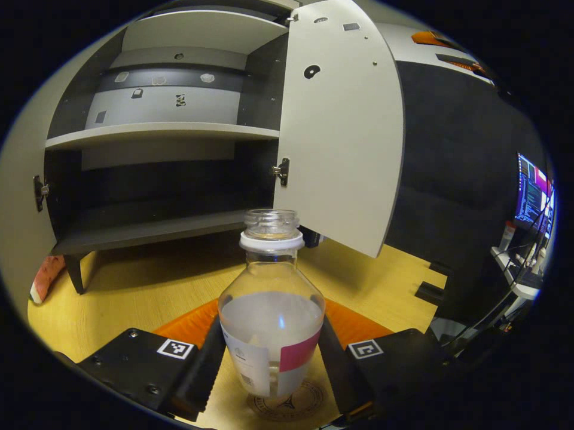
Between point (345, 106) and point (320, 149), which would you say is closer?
point (345, 106)

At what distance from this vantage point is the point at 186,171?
457 millimetres

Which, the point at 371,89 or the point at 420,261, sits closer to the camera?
the point at 371,89

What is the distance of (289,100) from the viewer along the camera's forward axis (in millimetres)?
320

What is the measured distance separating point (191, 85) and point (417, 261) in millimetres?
912

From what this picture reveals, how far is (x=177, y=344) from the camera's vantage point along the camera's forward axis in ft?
0.20

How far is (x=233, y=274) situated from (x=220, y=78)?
0.65m

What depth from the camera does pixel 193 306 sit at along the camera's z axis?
0.842 feet

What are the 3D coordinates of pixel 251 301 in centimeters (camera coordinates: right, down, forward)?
(-1.8, 5.2, 9.0)

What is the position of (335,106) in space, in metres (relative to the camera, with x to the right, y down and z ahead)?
(0.081, -0.197, 0.253)

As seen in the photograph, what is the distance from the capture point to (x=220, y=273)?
351mm

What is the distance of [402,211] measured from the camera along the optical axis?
100.6cm

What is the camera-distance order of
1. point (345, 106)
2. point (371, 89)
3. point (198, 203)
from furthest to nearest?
point (198, 203)
point (345, 106)
point (371, 89)

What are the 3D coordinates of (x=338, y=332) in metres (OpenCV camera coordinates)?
(0.032, 0.077, 0.089)

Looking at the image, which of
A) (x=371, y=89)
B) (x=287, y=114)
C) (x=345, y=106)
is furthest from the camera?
(x=287, y=114)

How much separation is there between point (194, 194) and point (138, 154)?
204 millimetres

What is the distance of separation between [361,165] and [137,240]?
0.35m

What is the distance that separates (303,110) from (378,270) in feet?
1.43

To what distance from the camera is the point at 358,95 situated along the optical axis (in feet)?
0.72

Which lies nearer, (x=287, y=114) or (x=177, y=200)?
(x=287, y=114)

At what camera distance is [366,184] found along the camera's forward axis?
24.4 cm

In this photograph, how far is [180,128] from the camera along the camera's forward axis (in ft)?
0.78

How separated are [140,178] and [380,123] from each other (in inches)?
21.02
